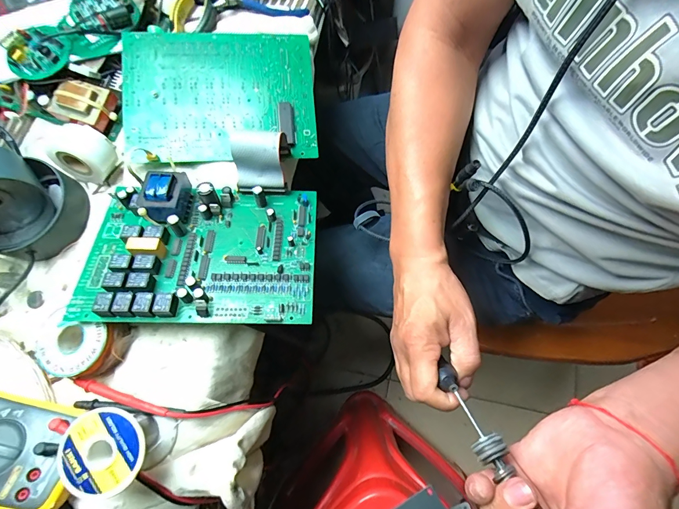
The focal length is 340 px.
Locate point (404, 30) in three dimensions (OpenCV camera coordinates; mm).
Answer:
(63, -215, 330)

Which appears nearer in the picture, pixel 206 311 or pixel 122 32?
pixel 206 311

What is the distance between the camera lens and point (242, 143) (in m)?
0.35

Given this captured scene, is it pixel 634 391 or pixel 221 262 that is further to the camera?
pixel 221 262

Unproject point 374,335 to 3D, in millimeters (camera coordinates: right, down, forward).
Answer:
(99, 231, 985)

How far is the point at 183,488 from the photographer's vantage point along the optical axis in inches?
12.15

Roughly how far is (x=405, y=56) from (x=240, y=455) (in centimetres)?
41.1

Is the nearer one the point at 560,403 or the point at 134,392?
the point at 134,392

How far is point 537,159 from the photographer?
0.30m

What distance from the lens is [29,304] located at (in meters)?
0.37

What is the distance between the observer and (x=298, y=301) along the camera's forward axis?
0.34 meters

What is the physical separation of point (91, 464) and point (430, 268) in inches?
12.56

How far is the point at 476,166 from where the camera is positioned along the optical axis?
0.33 metres

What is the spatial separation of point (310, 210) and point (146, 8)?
13.22 inches

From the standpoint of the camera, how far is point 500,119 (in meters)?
0.33

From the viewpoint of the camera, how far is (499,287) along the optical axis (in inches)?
17.59

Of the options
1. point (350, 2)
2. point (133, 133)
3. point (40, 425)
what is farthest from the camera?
point (350, 2)

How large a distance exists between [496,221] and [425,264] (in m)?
0.12

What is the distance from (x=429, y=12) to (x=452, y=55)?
0.138 feet

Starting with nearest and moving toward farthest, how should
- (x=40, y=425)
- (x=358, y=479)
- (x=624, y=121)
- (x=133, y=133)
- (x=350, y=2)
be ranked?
(x=624, y=121)
(x=40, y=425)
(x=133, y=133)
(x=358, y=479)
(x=350, y=2)

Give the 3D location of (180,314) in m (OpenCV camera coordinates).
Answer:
(-0.150, 0.057, 0.325)

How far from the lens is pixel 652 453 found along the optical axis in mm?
200

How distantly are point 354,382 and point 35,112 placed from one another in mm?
855
